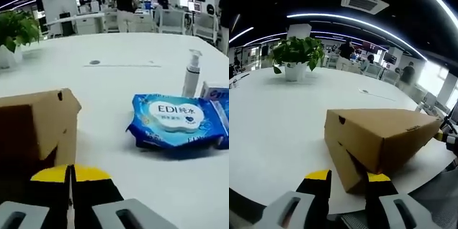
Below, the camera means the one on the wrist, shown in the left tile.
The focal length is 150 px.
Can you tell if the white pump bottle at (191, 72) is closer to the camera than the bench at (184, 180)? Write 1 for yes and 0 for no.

0

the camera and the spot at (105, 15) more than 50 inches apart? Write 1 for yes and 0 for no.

1

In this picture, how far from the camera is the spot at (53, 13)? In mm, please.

4295 millimetres

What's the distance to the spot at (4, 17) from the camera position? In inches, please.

16.2 inches

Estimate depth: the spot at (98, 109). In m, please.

0.329 metres

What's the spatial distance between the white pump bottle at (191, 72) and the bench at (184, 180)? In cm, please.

20.3 centimetres

